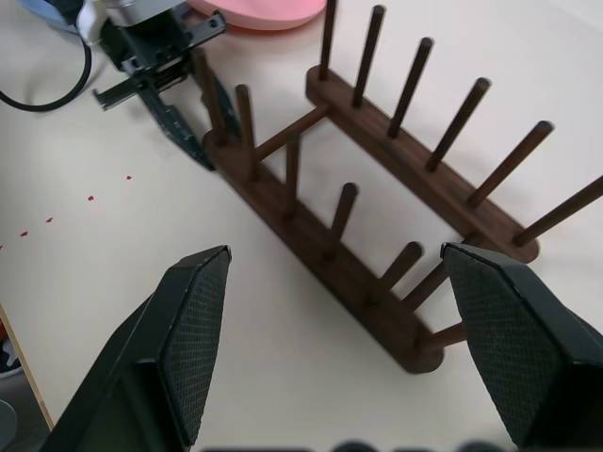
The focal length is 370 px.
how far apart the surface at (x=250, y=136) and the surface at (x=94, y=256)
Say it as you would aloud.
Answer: twelve centimetres
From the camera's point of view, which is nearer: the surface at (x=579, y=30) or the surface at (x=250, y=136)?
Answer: the surface at (x=250, y=136)
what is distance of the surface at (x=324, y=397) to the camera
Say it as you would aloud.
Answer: twenty centimetres
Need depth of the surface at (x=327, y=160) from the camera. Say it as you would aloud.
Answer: twenty-eight centimetres
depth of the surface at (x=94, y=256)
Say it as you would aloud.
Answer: twenty-three centimetres
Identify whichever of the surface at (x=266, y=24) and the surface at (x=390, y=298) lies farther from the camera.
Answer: the surface at (x=266, y=24)
